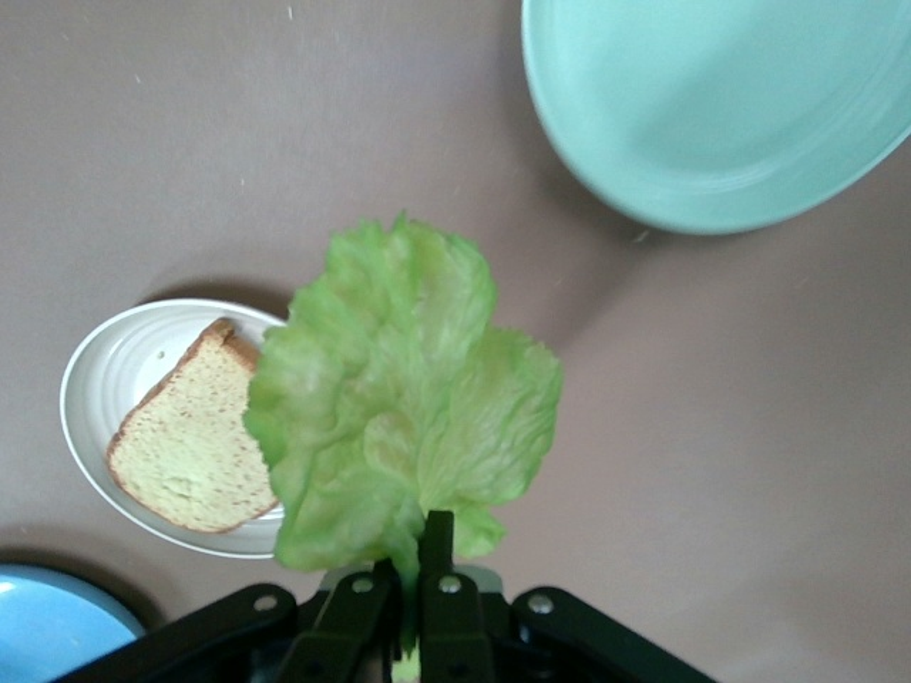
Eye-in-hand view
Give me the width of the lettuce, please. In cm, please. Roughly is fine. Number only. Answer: 8
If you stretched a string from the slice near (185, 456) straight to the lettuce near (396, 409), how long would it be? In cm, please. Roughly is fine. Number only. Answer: 27
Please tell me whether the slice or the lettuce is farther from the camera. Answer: slice
